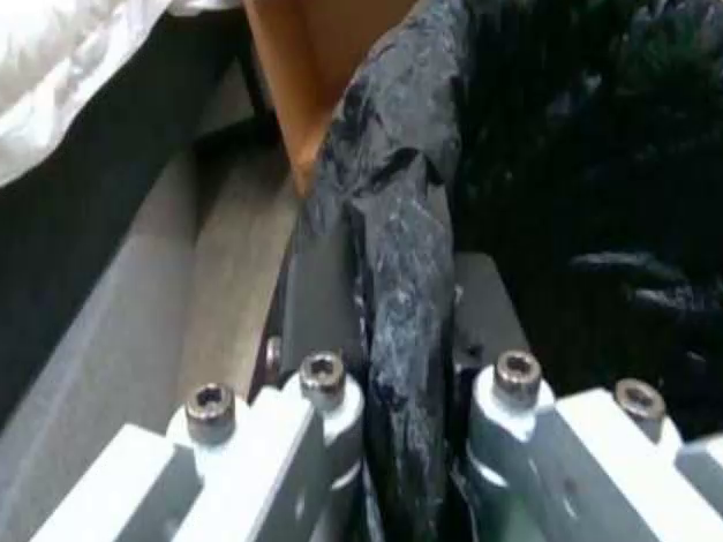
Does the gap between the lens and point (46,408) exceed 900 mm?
no

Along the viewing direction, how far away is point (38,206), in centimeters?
46.6

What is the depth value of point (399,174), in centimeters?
12.0

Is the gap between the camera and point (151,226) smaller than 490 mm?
no

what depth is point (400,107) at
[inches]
5.1

